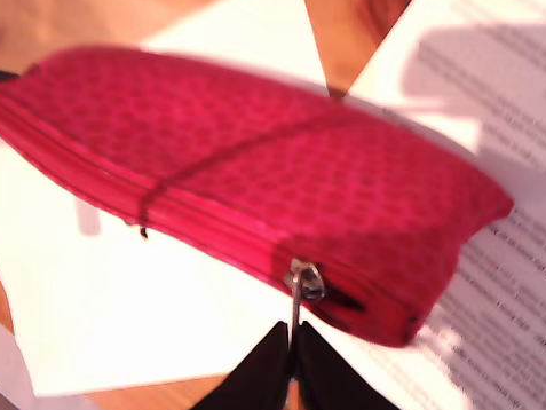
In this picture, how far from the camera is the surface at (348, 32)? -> Approximately 265 millimetres
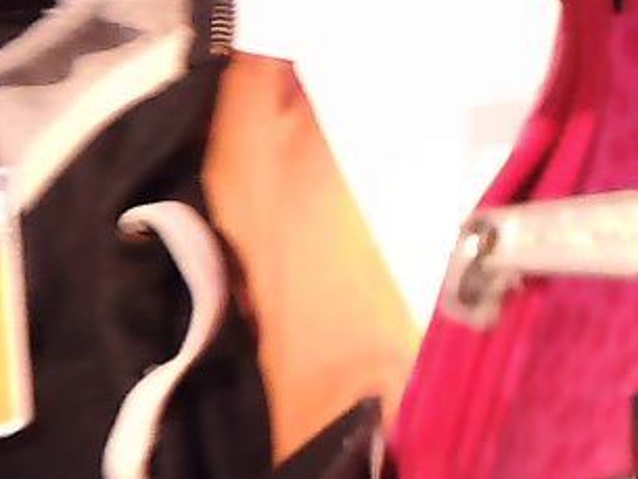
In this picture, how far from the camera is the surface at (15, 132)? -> Approximately 390 millimetres
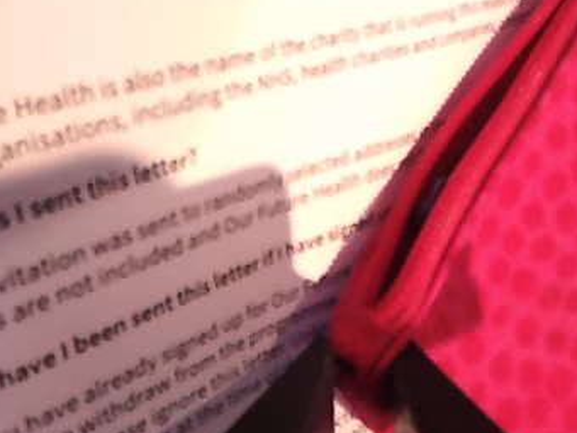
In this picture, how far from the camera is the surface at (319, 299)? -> Approximately 140 millimetres
